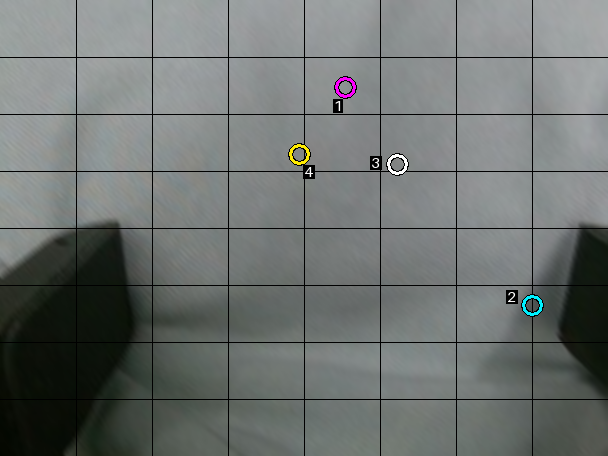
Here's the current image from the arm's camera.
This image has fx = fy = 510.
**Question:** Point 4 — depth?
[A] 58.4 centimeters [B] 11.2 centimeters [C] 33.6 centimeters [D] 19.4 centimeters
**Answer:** B

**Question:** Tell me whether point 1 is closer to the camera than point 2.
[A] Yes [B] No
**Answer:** B

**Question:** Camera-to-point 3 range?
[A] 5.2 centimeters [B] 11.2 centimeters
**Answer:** B

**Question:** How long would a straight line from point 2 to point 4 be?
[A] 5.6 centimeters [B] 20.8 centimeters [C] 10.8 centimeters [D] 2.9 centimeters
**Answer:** A

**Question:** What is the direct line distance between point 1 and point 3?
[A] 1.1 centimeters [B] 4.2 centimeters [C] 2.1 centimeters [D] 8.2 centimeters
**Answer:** C

